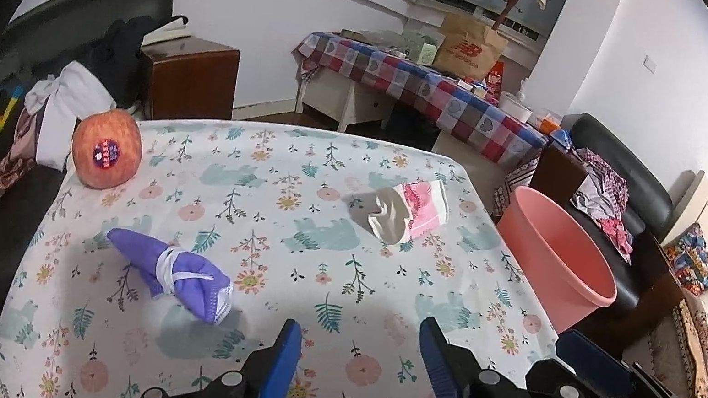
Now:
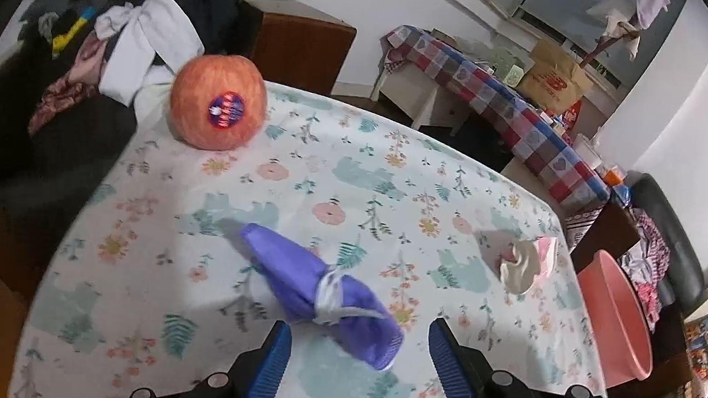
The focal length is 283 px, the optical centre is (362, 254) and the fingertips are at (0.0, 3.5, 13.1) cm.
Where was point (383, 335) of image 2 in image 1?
[206, 292]
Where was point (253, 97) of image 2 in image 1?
[124, 138]
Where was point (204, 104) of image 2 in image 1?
[90, 154]
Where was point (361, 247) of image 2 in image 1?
[215, 232]
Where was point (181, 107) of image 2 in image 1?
[77, 160]
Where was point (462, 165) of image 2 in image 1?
[334, 142]
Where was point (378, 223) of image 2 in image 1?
[234, 209]
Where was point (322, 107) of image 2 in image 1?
[194, 129]
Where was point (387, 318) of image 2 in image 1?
[216, 279]
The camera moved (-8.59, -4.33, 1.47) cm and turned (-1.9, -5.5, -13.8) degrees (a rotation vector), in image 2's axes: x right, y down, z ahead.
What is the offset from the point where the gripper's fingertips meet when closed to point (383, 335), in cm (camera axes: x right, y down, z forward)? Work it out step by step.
Match in image 1: (206, 292)
Lens distortion: too large to triangulate
Depth ≈ 13.3 cm
Right of the camera ≈ 1.0 cm
Down from the camera ≈ 4.0 cm
Offset = (right, down, depth) - fingertips = (1.0, 4.0, 13.3) - (0.0, 3.5, 13.1) = (1.0, 0.5, 0.2) cm
Between the fingers? yes
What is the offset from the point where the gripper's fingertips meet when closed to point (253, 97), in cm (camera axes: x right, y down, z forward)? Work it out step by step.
Match in image 1: (124, 138)
Lens distortion: too large to triangulate
Depth ≈ 16.4 cm
Right of the camera ≈ -7.5 cm
Down from the camera ≈ -10.9 cm
Offset = (right, down, depth) - fingertips = (-7.5, -10.9, 16.4) - (0.0, 3.5, 13.1) = (-7.5, -14.4, 3.3) cm
Between the fingers? no
